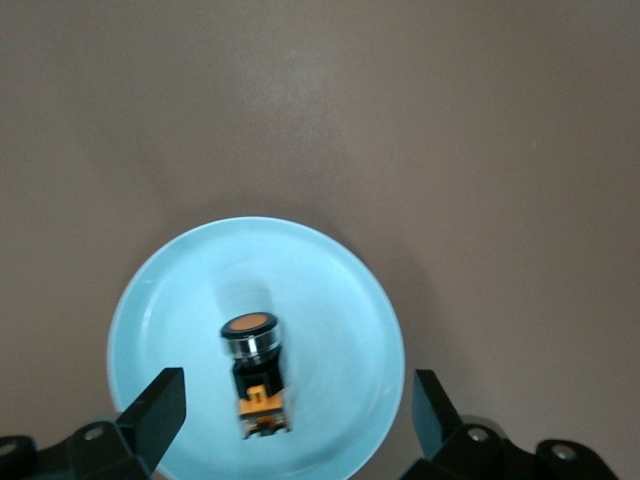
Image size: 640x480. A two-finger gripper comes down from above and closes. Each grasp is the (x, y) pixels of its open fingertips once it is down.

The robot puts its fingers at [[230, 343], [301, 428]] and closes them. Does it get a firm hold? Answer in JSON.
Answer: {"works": false, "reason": "finger_hits_object"}

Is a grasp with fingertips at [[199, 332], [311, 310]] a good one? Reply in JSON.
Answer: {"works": true}

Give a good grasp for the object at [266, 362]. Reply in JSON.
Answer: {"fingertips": [[224, 371], [303, 365]]}

